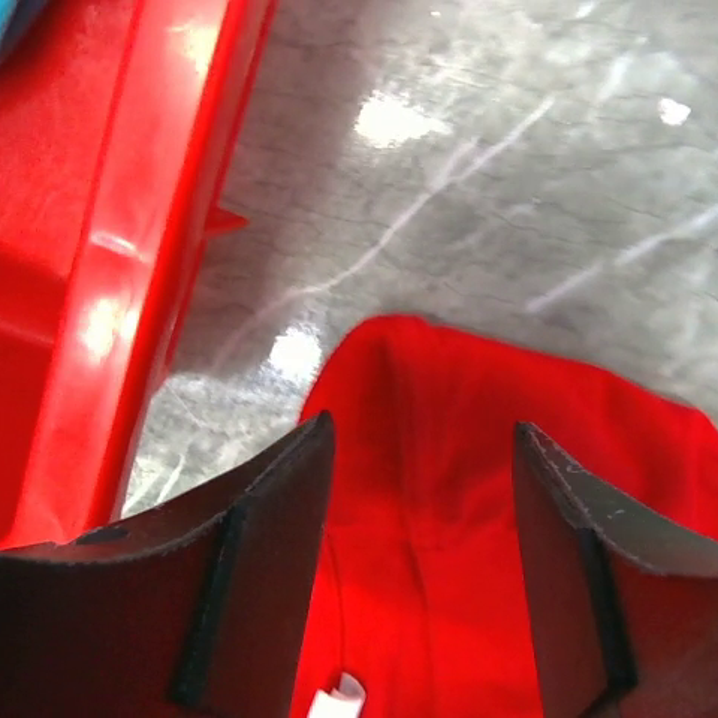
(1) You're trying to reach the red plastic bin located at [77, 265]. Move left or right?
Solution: left
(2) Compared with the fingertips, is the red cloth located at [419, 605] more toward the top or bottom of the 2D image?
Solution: bottom
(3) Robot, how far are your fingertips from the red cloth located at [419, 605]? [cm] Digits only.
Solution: 8.1
